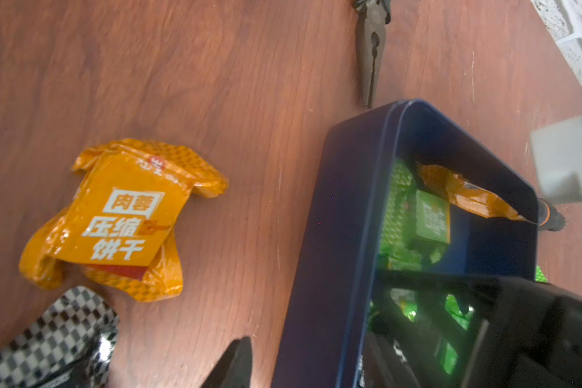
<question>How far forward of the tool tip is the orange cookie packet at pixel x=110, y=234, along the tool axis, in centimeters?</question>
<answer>2.1</answer>
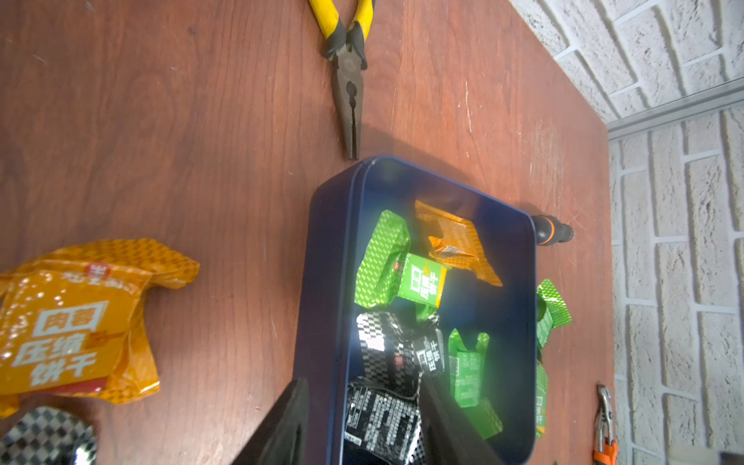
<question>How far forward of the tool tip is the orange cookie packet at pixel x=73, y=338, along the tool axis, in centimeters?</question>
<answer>0.5</answer>
